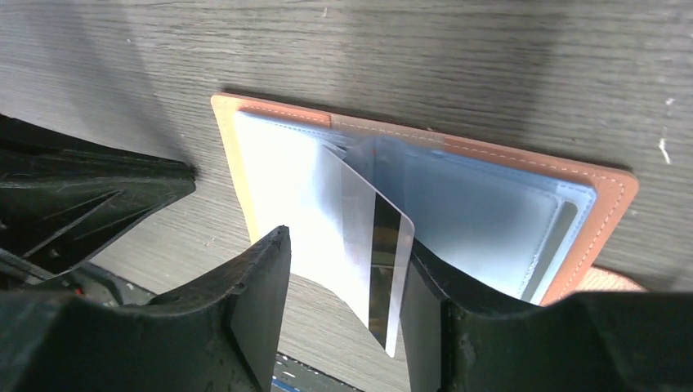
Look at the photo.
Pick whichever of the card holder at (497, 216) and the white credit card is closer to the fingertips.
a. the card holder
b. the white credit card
b
